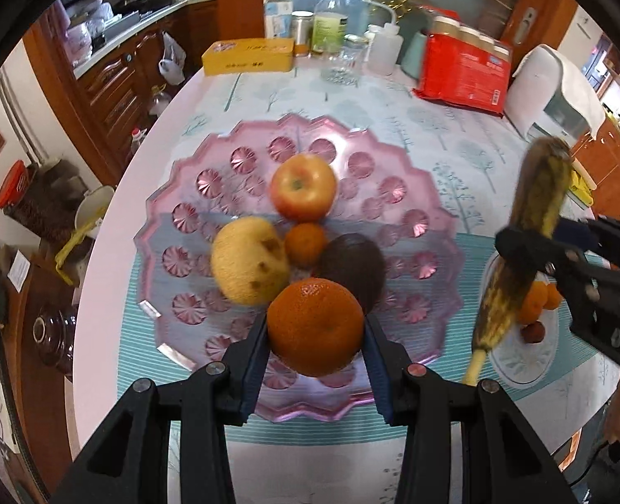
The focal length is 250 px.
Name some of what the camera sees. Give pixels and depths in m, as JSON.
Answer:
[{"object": "red package", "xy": [464, 80], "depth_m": 0.366}, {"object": "apple", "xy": [303, 185], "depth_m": 0.212}, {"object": "yellow box", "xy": [247, 55], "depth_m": 0.373}, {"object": "yellow pear", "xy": [249, 259], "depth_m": 0.175}, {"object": "dark avocado", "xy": [354, 266], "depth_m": 0.189}, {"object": "small tangerine", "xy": [306, 244], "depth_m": 0.217}]

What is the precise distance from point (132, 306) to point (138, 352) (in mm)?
49

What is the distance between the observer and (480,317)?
131 mm

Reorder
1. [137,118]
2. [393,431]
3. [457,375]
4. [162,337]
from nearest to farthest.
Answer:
[162,337], [393,431], [457,375], [137,118]

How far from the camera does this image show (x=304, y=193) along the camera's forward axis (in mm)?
213

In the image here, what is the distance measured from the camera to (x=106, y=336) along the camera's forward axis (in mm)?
194

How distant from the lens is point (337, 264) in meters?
0.193

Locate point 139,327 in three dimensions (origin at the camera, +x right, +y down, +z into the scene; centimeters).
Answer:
(-17.1, 7.4, 20.5)

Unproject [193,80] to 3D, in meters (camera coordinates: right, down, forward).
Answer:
(-0.237, -0.349, 0.390)

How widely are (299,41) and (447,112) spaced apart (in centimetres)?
35.5

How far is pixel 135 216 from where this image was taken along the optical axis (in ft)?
0.835

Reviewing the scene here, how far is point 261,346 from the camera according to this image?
94 mm

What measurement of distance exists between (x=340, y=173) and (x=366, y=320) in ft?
0.628

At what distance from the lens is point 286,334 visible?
0.096 m

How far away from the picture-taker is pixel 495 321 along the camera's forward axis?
0.120 m

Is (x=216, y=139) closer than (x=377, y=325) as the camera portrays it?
No

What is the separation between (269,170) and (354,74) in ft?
1.052

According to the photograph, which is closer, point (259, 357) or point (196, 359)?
point (259, 357)
